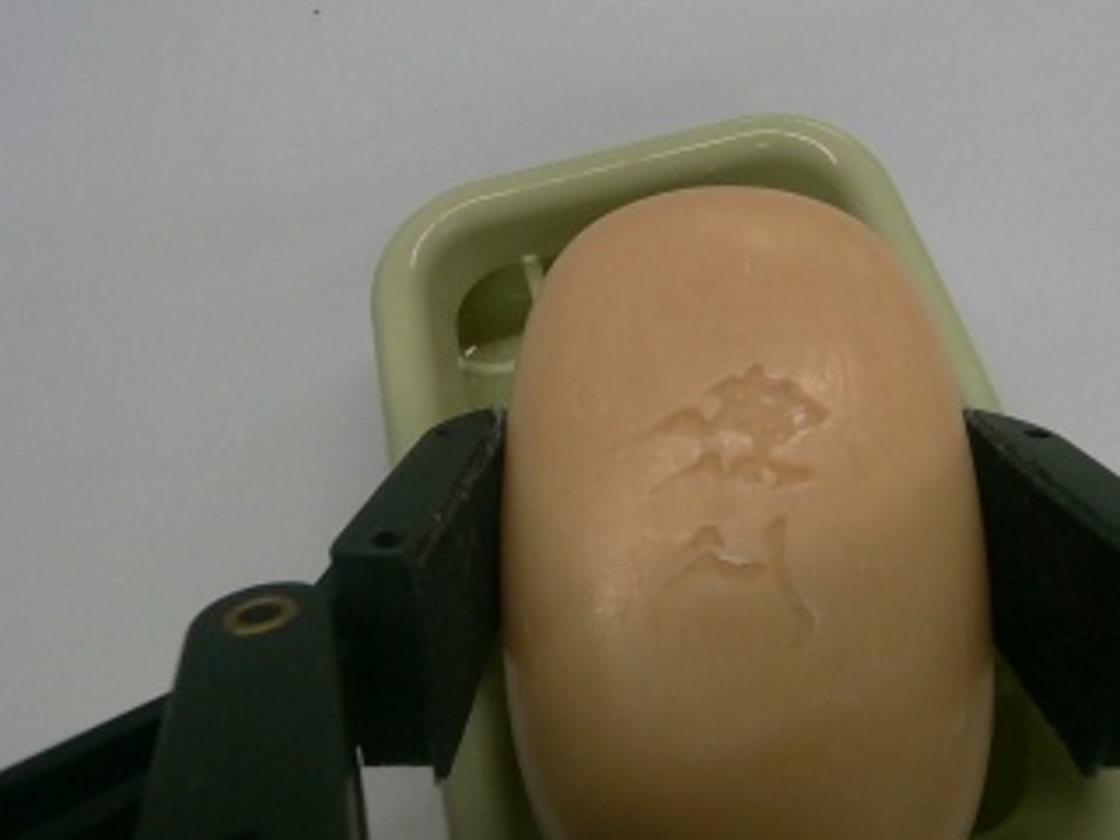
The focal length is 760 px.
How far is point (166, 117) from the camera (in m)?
0.172
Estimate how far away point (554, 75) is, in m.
0.172
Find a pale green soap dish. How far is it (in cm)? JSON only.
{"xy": [470, 253], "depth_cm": 12.4}
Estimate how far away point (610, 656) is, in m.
0.071
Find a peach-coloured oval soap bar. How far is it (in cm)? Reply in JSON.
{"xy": [750, 670], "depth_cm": 7.0}
